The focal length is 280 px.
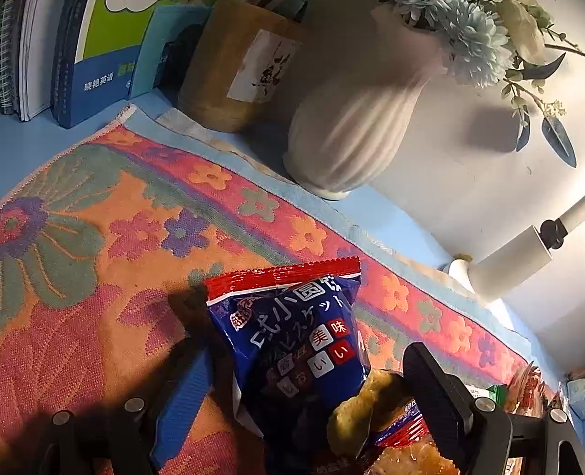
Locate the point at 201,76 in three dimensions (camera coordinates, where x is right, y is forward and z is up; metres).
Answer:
(-0.081, 0.213, 0.145)

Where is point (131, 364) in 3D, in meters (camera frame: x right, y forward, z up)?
(-0.065, 0.091, -0.048)

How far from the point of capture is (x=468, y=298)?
0.210 m

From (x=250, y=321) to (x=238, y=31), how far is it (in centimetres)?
21.3

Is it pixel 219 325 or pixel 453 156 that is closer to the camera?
pixel 219 325

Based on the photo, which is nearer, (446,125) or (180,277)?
(180,277)

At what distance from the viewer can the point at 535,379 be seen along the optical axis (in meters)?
0.160

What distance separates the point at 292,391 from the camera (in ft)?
0.281

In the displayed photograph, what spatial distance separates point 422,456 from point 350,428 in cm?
5.9

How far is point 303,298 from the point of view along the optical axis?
0.103 m

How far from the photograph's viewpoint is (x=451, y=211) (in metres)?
0.300

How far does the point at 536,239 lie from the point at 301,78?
284mm

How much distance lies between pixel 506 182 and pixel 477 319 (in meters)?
0.170

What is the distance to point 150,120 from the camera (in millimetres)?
183

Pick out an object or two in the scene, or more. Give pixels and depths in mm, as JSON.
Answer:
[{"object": "blue packet", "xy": [299, 359], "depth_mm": 89}]

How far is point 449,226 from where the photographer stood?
0.312 metres

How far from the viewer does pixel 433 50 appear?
0.451 feet

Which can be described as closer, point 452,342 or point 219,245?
point 219,245
